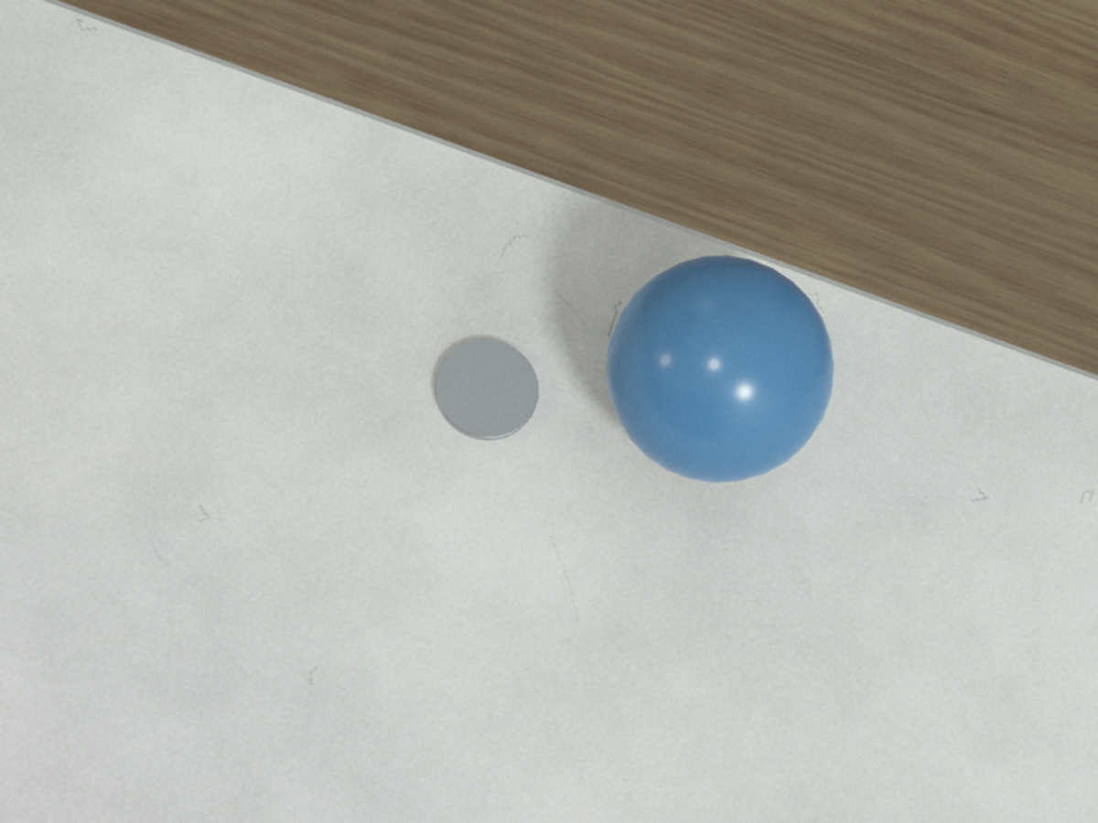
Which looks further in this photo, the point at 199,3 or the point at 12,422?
the point at 199,3

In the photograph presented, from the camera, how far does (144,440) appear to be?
53.4cm

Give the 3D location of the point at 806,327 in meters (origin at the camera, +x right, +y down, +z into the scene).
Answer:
(0.047, -0.015, 0.518)

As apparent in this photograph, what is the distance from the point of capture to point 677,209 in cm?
144.0

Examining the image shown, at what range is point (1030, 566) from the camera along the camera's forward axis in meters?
0.550

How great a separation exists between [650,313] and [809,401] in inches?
1.32

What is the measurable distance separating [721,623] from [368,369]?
84 mm

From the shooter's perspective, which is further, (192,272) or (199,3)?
(199,3)

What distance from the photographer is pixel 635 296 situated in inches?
20.77

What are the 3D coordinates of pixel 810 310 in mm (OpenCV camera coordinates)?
(48, -19, 522)

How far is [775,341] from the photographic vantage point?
1.680 ft

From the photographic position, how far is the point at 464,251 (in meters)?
0.555

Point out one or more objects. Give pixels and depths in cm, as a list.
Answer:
- coin [487,390]: 54.4 cm

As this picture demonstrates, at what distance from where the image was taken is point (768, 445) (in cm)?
51.7

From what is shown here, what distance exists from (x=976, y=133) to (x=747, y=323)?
991 millimetres

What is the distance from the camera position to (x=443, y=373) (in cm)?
54.4

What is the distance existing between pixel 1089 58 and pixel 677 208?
24.4 cm
